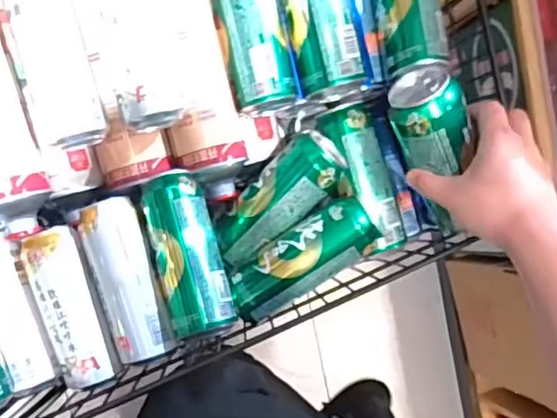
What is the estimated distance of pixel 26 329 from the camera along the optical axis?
58.0cm

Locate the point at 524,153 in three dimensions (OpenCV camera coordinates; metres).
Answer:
(0.206, -0.042, 0.543)

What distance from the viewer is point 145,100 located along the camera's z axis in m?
0.56

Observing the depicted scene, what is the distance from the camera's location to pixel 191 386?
581 millimetres

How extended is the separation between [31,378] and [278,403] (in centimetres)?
25.7

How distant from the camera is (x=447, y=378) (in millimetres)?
1479

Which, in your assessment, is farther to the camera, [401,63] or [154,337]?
[401,63]

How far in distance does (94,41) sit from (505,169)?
1.328ft

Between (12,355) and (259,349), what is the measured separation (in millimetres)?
882

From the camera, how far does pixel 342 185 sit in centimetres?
66.0

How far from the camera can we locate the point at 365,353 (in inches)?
57.20

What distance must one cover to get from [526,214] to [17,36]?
0.48 metres

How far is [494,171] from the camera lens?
0.53 metres

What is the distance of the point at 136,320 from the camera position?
22.36 inches

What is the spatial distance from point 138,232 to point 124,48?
0.567ft

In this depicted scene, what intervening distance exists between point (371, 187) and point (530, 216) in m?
0.19

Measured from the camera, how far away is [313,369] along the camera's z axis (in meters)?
1.43

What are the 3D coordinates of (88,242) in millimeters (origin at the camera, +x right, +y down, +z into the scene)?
(-192, 35, 576)

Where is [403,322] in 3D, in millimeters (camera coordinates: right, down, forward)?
(300, 288, 1471)

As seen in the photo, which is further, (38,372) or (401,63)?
(401,63)
